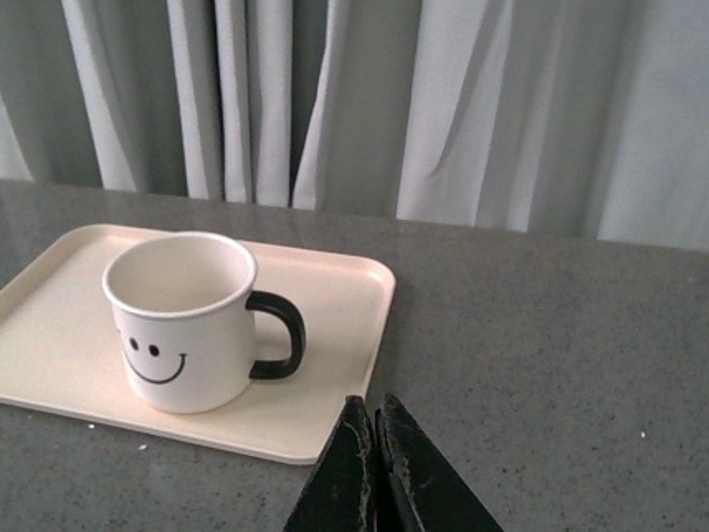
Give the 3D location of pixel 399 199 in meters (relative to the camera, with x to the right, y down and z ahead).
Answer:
(0.044, -0.067, 0.661)

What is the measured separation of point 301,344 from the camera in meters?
0.423

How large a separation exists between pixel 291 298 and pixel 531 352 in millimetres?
192

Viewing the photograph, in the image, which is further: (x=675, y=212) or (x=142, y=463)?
(x=675, y=212)

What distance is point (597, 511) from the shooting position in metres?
0.375

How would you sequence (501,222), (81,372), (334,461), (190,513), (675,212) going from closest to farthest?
1. (334,461)
2. (190,513)
3. (81,372)
4. (675,212)
5. (501,222)

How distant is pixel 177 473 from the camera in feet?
1.273

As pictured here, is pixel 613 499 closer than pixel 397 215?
Yes

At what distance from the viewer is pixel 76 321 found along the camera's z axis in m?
0.508

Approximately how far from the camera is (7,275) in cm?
56.7

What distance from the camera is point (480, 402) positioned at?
447 mm

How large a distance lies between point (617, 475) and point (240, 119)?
444 millimetres

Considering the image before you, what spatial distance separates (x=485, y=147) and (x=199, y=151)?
0.286 meters

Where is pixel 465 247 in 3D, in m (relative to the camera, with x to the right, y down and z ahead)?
(0.103, -0.018, 0.624)

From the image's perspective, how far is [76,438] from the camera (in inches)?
16.08

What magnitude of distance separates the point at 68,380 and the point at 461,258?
13.68 inches

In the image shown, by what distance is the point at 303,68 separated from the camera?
599 mm

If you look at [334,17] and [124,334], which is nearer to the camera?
[124,334]

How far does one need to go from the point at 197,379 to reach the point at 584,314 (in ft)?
1.025

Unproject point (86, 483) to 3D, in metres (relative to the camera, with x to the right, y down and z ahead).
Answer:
(-0.158, 0.129, 0.380)

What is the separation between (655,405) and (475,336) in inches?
5.14

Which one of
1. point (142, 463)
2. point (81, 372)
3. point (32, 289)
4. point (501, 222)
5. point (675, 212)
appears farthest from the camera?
point (501, 222)

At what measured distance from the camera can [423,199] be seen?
2.100ft
